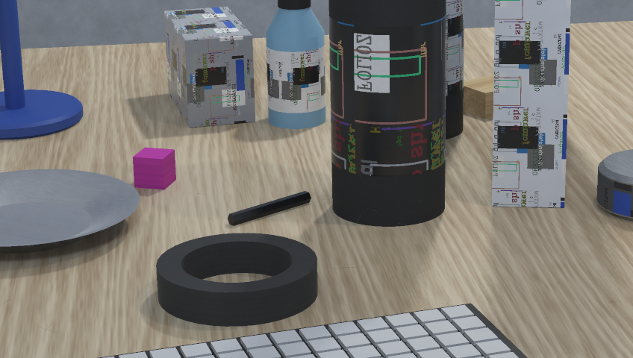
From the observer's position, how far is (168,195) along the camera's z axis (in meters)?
1.312

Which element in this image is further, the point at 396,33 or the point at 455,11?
the point at 455,11

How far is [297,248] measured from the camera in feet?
3.697

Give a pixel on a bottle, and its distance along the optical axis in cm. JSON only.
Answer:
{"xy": [295, 67], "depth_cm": 145.8}

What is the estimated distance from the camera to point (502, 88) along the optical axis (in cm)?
123.8

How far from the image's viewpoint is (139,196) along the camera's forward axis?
4.111ft

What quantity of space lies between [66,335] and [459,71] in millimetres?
512

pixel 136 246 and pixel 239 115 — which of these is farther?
pixel 239 115

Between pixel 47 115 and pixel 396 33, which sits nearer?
pixel 396 33

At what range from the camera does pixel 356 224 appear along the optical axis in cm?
124.0

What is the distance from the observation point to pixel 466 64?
5.512 ft

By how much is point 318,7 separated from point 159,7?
1.235 feet

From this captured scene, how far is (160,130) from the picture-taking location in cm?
148.2

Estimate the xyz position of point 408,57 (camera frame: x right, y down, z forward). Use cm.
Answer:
(6.8, -8.9, 119.3)

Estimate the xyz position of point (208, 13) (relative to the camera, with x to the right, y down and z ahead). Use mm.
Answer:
(-103, -159, 1558)

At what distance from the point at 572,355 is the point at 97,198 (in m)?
0.436

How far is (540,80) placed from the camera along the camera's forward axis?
1232mm

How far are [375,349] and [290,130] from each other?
51.4 cm
